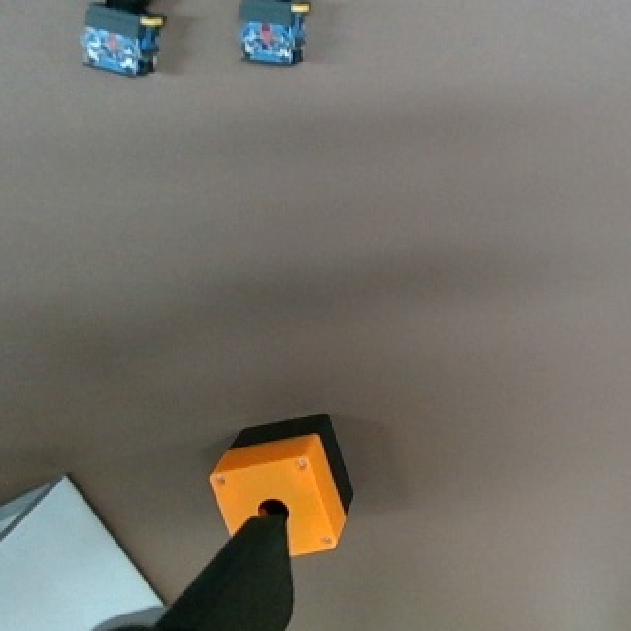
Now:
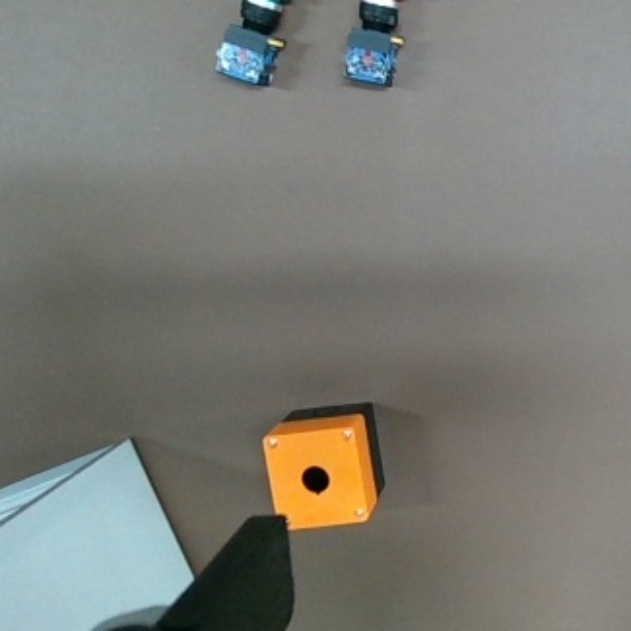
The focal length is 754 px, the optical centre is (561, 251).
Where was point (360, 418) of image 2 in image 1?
[315, 438]
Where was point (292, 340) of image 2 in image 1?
[230, 357]
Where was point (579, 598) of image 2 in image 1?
[572, 584]
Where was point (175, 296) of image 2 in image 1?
[89, 320]
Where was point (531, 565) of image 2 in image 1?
[519, 558]
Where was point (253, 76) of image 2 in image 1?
[130, 66]
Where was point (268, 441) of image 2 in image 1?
[216, 477]
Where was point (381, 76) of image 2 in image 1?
[286, 54]
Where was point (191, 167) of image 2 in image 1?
[78, 176]
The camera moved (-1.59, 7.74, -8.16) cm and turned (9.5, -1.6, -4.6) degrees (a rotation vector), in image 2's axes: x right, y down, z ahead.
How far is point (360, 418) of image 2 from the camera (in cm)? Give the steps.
In image 1: (315, 438)
Lens distortion: small
With the camera's turn undone = (315, 438) rotated by (-9.5, 1.6, 4.6) degrees = (305, 554)
Parallax in y = 554 - 418 = 136 px
Pixels from centre = 554 - 251 = 303 px
Depth = (focal length × move down - pixels from centre × move ahead) / parallax = (754 × 7.74 - 303 × (-8.16)) / 136 = (5835.96 - (-2472.48)) / 136 = 8308.44 / 136 = 61.1 cm
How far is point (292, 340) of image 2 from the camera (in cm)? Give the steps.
In image 1: (230, 357)
Lens distortion: small
With the camera's turn undone = (230, 357) rotated by (-9.5, 1.6, 4.6) degrees = (231, 459)
Parallax in y = 459 - 340 = 119 px
Pixels from centre = 459 - 251 = 208 px
Depth = (focal length × move down - pixels from centre × move ahead) / parallax = (754 × 7.74 - 208 × (-8.16)) / 119 = (5835.96 - (-1697.28)) / 119 = 7533.24 / 119 = 63.3 cm
